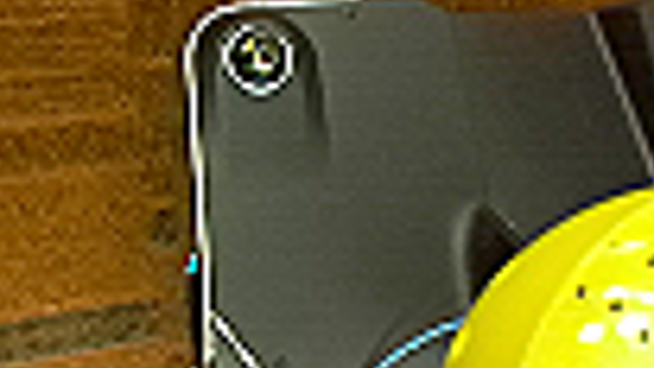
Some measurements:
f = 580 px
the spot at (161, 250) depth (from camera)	69.6 cm
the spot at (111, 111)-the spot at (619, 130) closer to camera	The spot at (619, 130)
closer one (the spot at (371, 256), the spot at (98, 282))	The spot at (371, 256)
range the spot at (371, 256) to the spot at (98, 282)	38.8 cm
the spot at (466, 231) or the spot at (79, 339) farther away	The spot at (79, 339)
